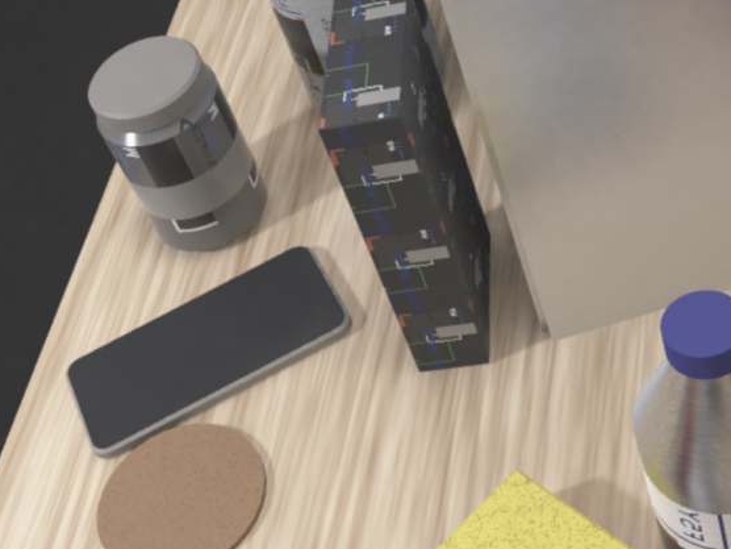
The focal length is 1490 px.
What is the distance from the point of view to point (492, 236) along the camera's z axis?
0.83m

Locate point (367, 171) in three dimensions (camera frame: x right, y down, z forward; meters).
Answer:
(0.001, -0.046, 0.669)

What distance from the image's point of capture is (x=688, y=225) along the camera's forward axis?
72.0 centimetres

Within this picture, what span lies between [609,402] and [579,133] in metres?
0.14

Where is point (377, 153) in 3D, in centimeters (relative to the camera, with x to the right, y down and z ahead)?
(0.6, -5.4, 66.0)

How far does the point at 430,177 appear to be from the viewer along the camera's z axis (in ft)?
2.26

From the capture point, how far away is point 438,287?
2.384 ft

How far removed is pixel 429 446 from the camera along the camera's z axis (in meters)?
0.75

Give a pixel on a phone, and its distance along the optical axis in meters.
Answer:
(205, 350), 0.821 meters

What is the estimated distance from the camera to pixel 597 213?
2.315ft

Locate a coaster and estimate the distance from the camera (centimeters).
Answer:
(182,502), 76.3 centimeters

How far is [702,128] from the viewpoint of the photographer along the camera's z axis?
0.68 metres

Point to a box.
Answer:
(408, 177)

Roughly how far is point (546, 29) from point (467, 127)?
0.887ft

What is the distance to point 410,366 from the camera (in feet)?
2.57

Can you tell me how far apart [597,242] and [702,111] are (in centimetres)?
8.7
